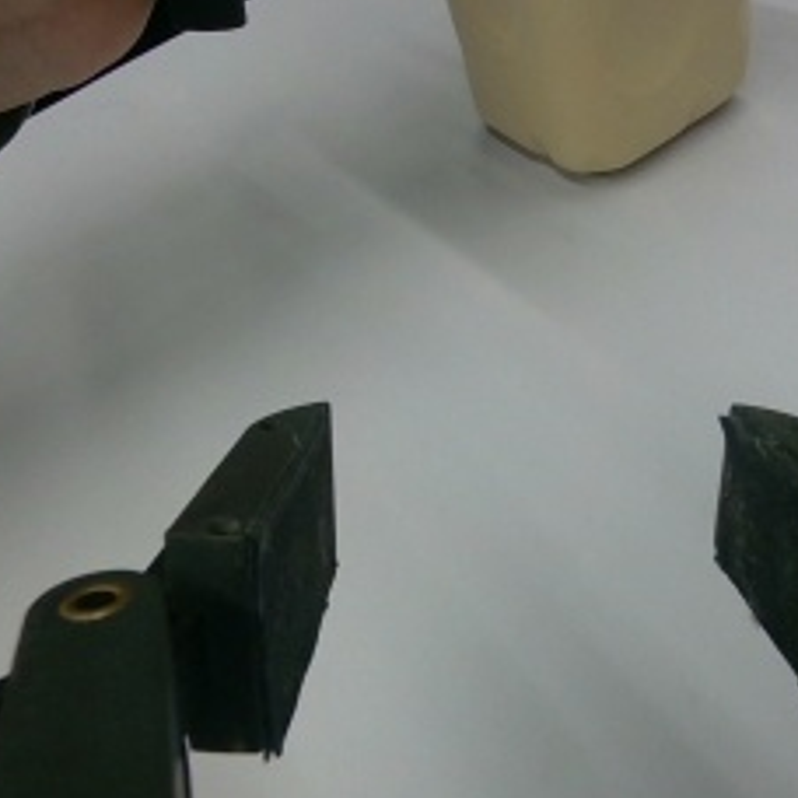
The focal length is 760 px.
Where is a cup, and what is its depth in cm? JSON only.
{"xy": [600, 75], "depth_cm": 22.5}
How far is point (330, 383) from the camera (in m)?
0.233
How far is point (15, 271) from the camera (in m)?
0.320
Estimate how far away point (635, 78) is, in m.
0.231
